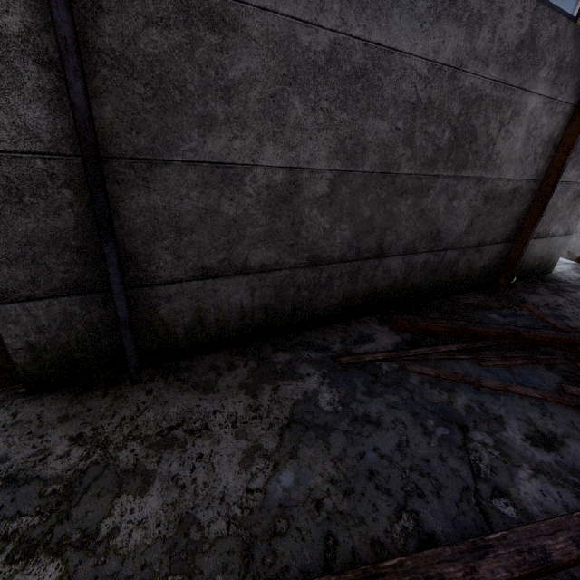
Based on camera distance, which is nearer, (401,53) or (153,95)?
(153,95)

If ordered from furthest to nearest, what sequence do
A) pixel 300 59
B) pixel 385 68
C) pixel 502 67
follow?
pixel 502 67 → pixel 385 68 → pixel 300 59

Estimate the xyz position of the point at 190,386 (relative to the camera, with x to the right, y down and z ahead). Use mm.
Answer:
(-1224, 1191, 3578)

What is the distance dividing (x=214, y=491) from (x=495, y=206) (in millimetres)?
6646

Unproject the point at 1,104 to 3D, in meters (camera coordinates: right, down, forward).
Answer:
(-2.19, -1.40, 2.20)

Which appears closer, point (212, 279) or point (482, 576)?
point (482, 576)

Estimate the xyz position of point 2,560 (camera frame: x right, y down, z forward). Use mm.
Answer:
(-2025, 1904, 2041)

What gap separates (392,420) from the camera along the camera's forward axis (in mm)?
3398

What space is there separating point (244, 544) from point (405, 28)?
537 cm

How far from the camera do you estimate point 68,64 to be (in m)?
2.09

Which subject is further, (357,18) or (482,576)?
(357,18)

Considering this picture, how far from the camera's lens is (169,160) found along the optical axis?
286cm

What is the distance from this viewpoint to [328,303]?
4.79 m

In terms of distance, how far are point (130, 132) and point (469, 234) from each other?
5.92 metres

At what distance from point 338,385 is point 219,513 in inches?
76.9

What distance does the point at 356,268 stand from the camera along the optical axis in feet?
15.5

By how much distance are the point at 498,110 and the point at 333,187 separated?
322 centimetres

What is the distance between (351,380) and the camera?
12.9 ft

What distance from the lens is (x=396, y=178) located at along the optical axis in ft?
14.0

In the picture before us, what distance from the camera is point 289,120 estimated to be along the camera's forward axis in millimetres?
3207

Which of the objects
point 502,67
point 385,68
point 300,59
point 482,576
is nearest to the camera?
point 482,576

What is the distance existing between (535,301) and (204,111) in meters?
7.83

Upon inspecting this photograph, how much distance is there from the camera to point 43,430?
2916 millimetres
